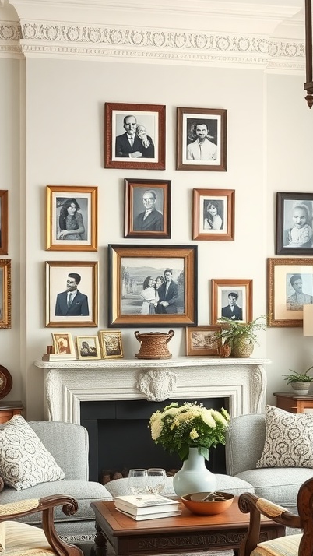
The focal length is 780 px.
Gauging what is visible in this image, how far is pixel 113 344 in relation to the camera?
6.44m

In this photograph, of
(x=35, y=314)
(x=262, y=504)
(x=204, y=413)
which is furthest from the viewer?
(x=35, y=314)

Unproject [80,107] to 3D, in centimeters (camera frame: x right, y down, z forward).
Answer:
(-63, -140, 652)

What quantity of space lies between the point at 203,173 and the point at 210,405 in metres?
1.98

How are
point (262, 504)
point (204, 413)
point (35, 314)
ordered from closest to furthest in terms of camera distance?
1. point (262, 504)
2. point (204, 413)
3. point (35, 314)

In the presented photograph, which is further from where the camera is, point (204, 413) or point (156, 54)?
point (156, 54)

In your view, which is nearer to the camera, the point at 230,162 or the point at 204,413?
the point at 204,413

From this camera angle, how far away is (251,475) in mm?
5405

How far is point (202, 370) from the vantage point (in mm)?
6460

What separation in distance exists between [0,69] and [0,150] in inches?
26.5

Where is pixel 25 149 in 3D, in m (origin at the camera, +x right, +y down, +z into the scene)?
(-1.08, -1.05, 6.48)

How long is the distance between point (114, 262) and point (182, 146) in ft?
3.72

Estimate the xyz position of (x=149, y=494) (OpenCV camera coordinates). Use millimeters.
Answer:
(-42, 1243, 4433)

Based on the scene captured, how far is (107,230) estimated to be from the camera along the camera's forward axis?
6.56 m

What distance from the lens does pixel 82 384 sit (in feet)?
20.5

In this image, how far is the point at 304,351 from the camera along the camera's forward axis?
22.9 ft

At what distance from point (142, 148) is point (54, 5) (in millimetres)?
1327

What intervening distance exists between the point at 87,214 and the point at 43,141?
69cm

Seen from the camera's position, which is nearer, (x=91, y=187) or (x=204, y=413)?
(x=204, y=413)

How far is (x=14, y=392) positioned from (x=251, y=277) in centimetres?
225

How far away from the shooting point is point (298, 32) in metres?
7.06

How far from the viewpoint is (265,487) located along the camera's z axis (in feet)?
17.2

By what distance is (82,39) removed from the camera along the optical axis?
21.4 feet
